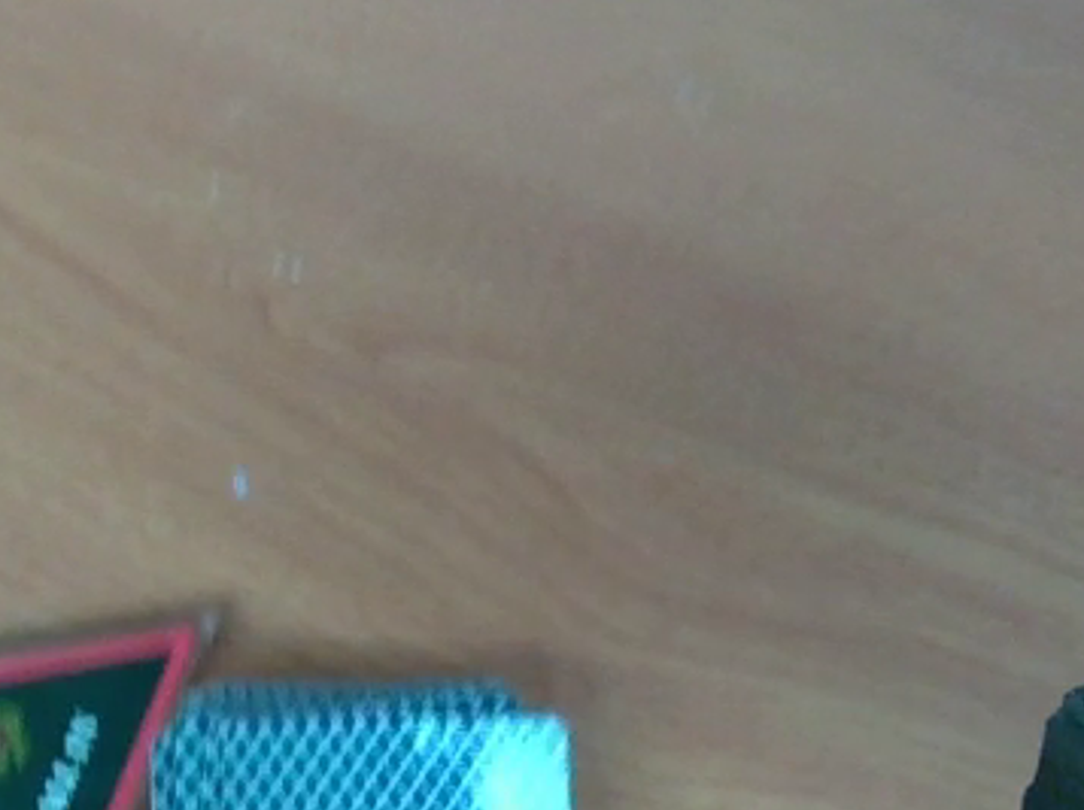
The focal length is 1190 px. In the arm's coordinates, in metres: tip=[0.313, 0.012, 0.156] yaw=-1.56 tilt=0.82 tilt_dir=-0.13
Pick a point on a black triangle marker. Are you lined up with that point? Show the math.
Black triangle marker: pixel (25, 741)
Going straight down, the gripper lands at: (374, 714)
Gap right in the picture ≈ -0.062 m
Gap up in the picture ≈ -0.005 m
Picture right, in the arm's axes = (cos(yaw), sin(yaw)) = (cos(-1.56), sin(-1.56)) = (0.011, -1.000)
Picture up, in the arm's axes = (-sin(yaw), cos(yaw)) = (1.000, 0.011)
Move = gap right * picture right + gap up * picture up = -0.062 * (0.011, -1.000) + (-0.005) * (1.000, 0.011) = (-0.006, 0.062) m
New position = tip + move = (0.313, 0.012) + (-0.006, 0.062) = (0.307, 0.074) m
Length of the move = sqrt((-0.006)^2 + 0.062^2) = 0.062 m
Lined up (within 0.02 m)? 0.062 >= 0.02, so no
